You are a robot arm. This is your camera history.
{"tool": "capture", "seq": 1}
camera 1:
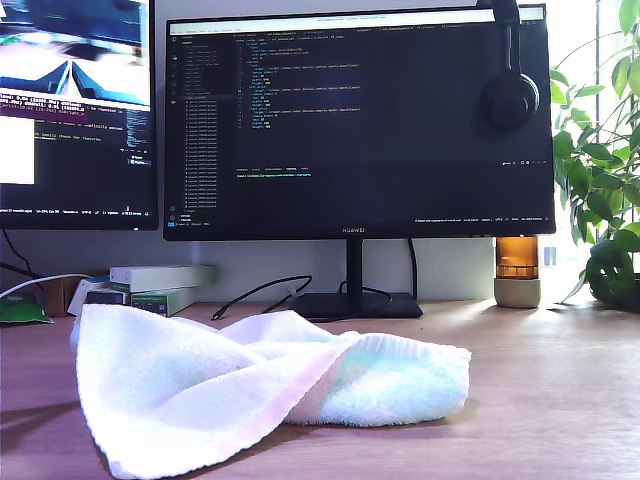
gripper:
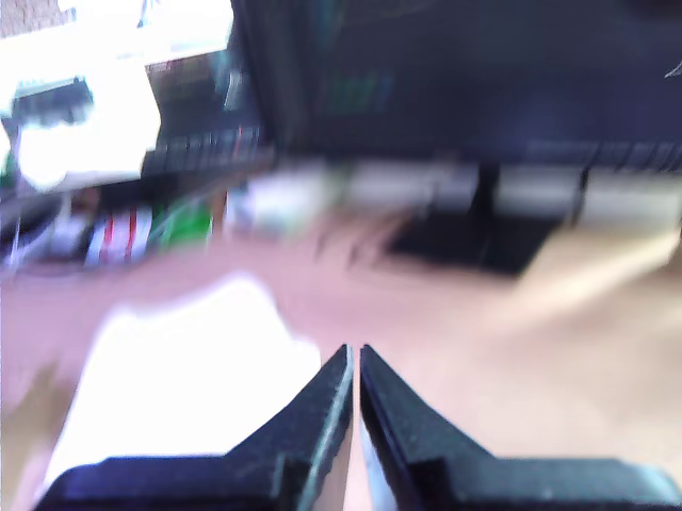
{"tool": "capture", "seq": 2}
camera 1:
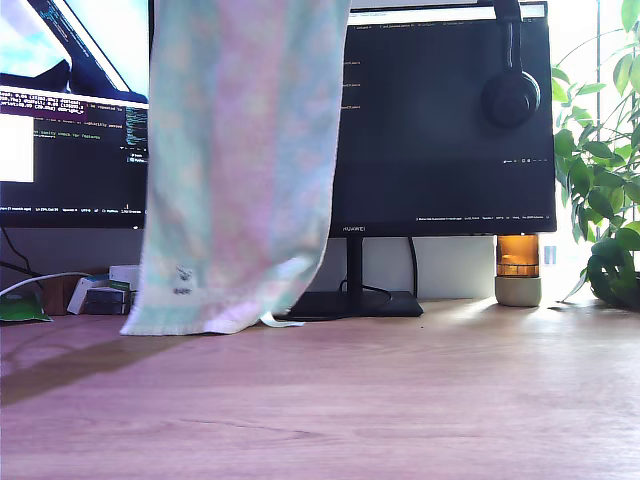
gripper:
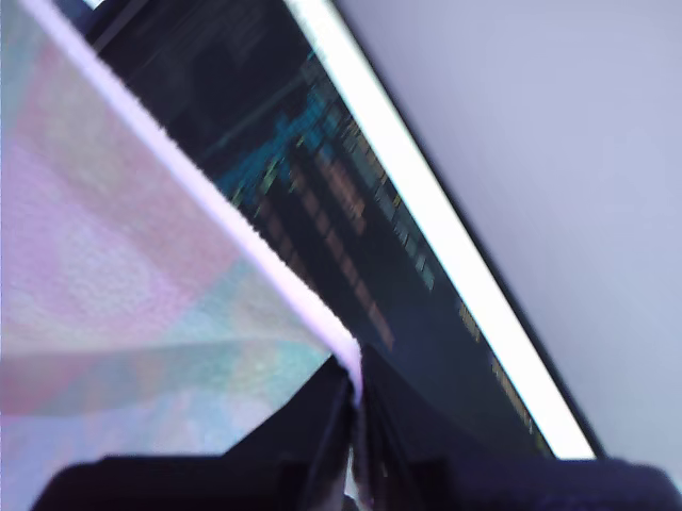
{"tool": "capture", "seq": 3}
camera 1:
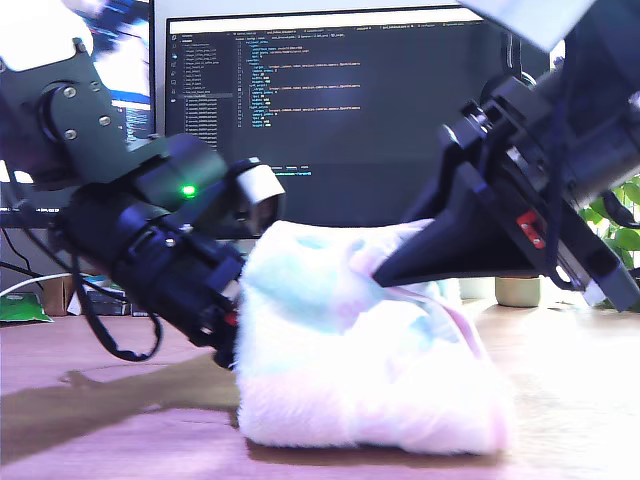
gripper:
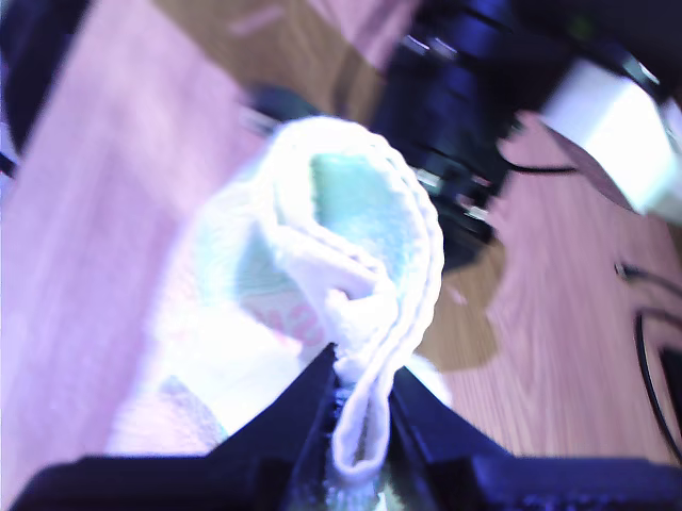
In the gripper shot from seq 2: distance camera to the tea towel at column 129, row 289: 16 cm.
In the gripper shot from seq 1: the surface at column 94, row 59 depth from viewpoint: 72 cm.
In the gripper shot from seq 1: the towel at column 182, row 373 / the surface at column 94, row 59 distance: 53 cm.
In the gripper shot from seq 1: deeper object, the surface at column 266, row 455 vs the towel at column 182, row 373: The towel at column 182, row 373.
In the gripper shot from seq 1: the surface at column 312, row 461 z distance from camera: 7 cm.
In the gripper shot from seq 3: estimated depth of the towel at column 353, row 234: 14 cm.
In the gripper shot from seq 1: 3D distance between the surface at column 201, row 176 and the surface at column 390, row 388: 75 cm.
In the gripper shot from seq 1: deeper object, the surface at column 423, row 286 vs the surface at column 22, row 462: The surface at column 423, row 286.
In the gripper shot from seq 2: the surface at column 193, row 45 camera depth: 34 cm.
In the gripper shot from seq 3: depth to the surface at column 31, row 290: 18 cm.
